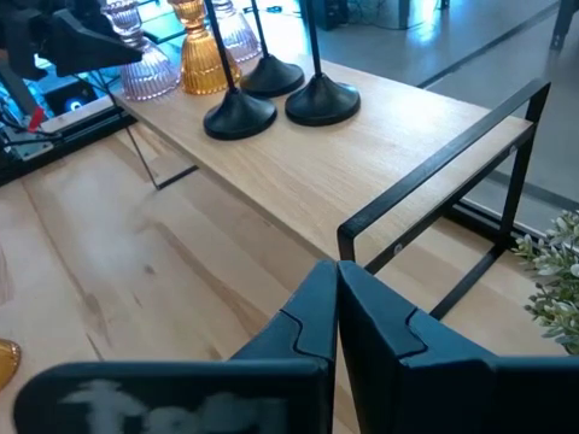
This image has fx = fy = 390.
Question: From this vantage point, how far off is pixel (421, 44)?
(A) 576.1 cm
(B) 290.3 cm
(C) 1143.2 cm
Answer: (B) 290.3 cm

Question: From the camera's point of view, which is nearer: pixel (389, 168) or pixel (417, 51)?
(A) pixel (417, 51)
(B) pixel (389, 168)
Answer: (B) pixel (389, 168)

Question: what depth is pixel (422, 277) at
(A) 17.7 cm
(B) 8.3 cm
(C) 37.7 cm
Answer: (C) 37.7 cm

